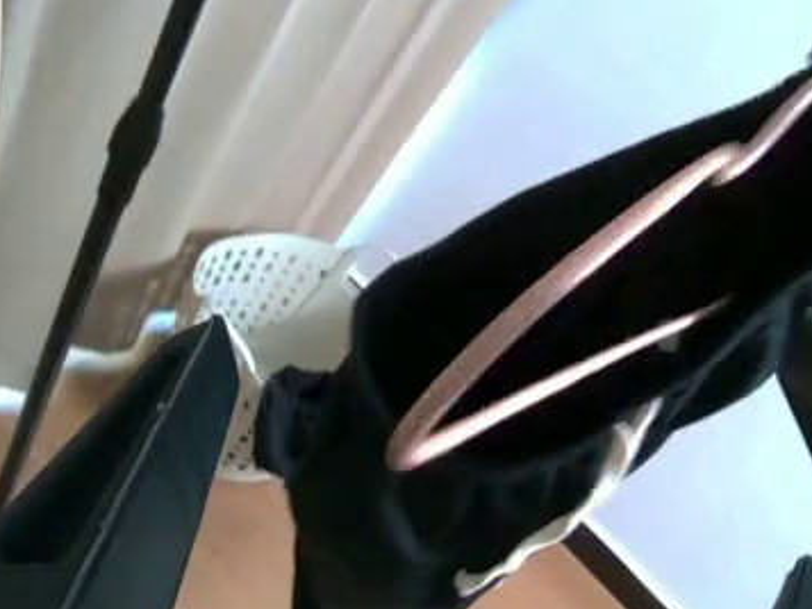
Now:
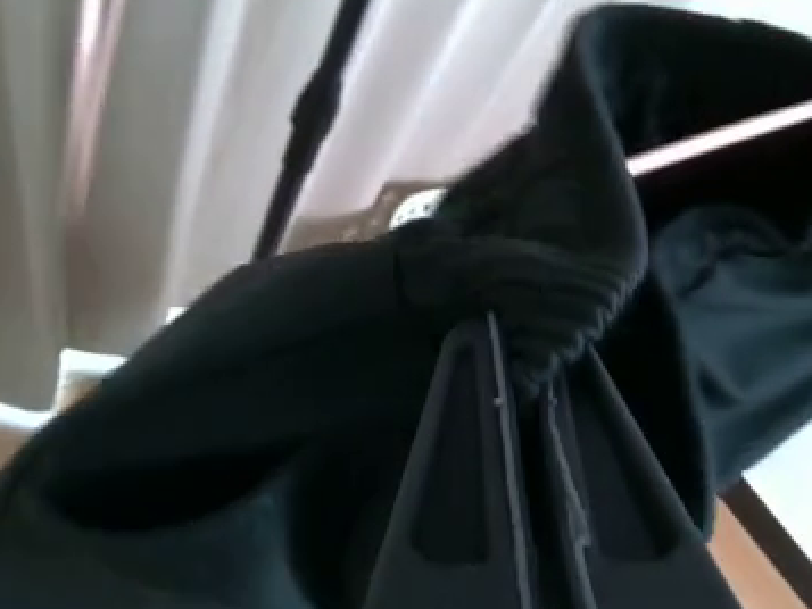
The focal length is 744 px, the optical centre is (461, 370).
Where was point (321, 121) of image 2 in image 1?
[146, 146]
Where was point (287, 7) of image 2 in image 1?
[84, 40]
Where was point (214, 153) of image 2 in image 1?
[2, 193]
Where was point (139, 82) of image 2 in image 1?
out of view
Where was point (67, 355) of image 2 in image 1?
out of view
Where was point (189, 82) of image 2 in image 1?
out of view
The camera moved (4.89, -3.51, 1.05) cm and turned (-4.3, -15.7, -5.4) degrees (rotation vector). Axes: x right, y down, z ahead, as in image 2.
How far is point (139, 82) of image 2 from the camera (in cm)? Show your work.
In image 1: out of view, so can't triangulate
Depth ≈ 74.2 cm
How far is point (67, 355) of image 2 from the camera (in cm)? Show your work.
In image 1: out of view, so can't triangulate
Depth ≈ 111.7 cm
